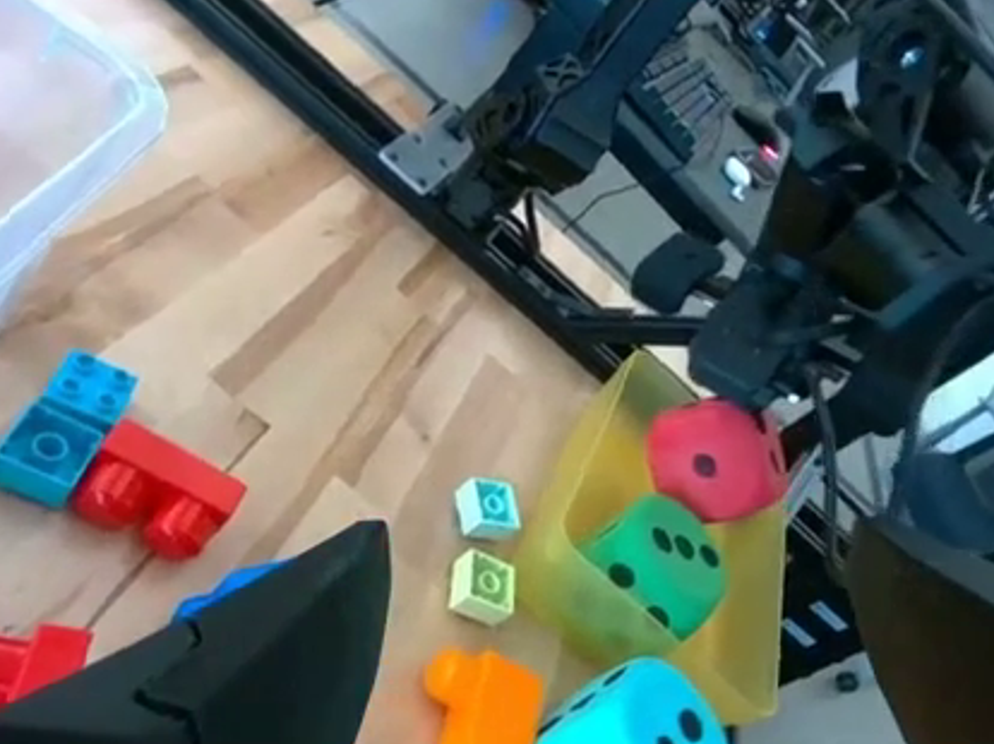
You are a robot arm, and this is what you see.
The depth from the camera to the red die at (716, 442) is 52.7 cm.
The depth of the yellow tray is 46.5 cm.
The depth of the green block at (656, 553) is 47.8 cm.
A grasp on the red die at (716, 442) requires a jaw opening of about 9.4 cm.
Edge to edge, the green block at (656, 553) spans 8.2 cm.
